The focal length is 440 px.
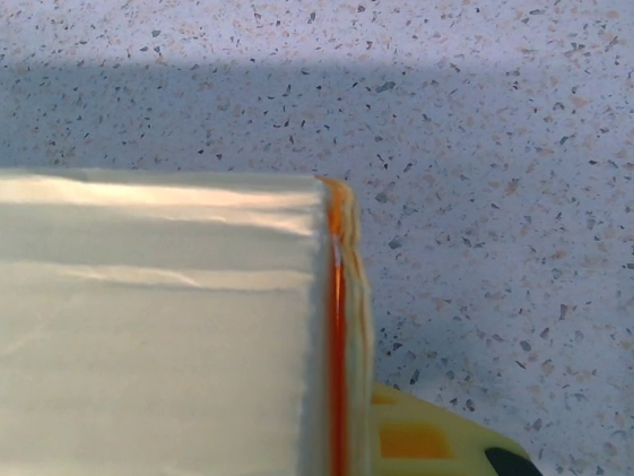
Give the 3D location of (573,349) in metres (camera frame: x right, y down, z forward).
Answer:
(0.077, 0.033, 0.130)

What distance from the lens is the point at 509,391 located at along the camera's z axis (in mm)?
131

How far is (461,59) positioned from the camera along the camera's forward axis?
162 mm

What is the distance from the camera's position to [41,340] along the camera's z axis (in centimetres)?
11.7

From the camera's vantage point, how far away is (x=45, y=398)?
4.19 inches

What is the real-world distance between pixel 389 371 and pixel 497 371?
3.3 cm

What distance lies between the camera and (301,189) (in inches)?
5.80

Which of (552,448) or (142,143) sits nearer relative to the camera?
(552,448)

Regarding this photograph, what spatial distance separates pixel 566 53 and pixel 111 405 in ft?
0.59

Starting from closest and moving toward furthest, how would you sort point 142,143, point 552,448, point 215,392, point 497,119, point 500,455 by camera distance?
point 500,455 < point 215,392 < point 552,448 < point 497,119 < point 142,143

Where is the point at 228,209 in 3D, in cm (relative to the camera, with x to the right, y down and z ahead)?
(-2.8, -0.9, 14.1)

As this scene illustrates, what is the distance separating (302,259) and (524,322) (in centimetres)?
7.1

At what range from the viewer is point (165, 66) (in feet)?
0.63

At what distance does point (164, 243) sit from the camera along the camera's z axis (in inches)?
5.28

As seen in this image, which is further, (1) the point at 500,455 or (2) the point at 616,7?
(2) the point at 616,7

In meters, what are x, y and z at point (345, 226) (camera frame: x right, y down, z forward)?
(0.010, -0.004, 0.152)

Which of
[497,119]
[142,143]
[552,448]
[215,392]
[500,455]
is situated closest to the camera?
[500,455]

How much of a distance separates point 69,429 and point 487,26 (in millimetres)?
183

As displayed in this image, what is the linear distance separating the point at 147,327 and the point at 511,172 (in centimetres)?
12.3

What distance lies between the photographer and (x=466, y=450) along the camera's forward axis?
0.06 meters

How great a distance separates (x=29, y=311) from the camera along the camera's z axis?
0.12m

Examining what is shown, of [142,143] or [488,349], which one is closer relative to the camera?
[488,349]

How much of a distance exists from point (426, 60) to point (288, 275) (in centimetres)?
10.0
